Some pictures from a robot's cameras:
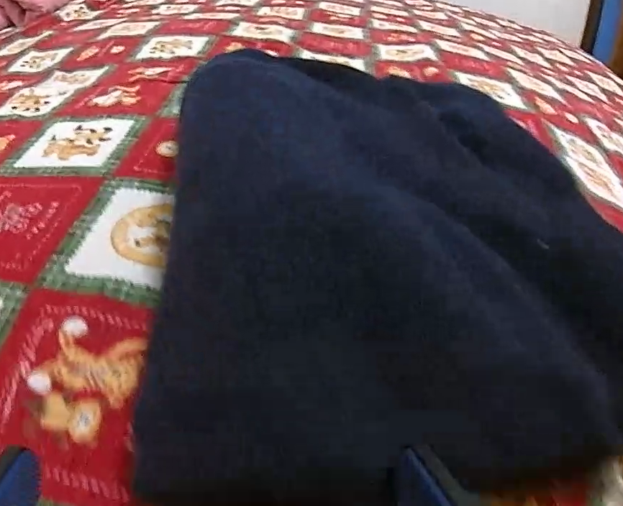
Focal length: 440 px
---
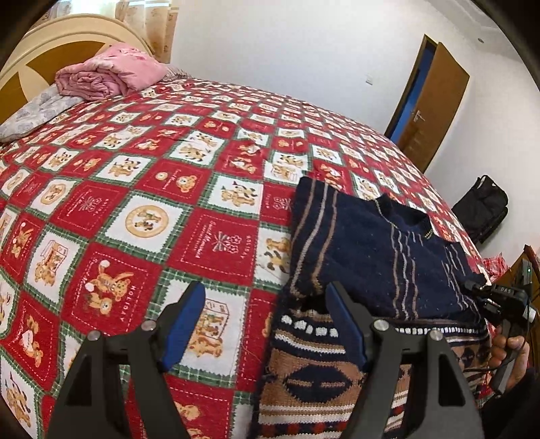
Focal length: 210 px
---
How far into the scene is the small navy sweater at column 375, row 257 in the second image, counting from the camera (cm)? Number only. 22.1
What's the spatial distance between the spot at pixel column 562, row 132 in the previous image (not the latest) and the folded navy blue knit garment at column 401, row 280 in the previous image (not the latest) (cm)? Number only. 40.5
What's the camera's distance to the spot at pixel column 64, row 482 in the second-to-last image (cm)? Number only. 12.0
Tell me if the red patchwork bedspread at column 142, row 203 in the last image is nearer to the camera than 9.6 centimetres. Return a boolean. False
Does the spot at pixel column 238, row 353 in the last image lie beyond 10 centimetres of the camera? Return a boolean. True
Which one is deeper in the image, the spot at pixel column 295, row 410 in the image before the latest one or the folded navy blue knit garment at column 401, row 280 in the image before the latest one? folded navy blue knit garment at column 401, row 280 in the image before the latest one
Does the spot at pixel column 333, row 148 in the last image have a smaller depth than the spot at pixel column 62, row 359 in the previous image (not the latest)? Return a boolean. False
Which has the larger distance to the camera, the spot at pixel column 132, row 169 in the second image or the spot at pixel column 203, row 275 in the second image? spot at pixel column 132, row 169 in the second image
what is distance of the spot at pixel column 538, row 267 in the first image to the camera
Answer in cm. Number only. 15.6
